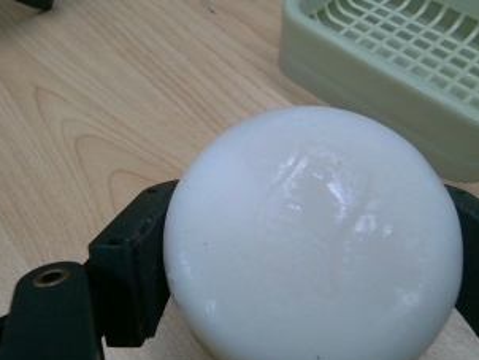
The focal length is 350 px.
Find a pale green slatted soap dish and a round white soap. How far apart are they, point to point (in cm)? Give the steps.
Pale green slatted soap dish: at (456, 68), depth ~ 15.9 cm
Round white soap: at (313, 243), depth ~ 6.5 cm
Gap across the image ~ 10.2 cm
Depth gap = 15.9 - 6.5 = 9.4 cm
Straight-line distance = sqrt(gap across the image**2 + depth gap**2) = sqrt(10.2**2 + 9.4**2) = 13.9 cm
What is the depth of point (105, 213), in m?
0.143
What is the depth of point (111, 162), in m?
0.155
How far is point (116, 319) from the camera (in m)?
0.069
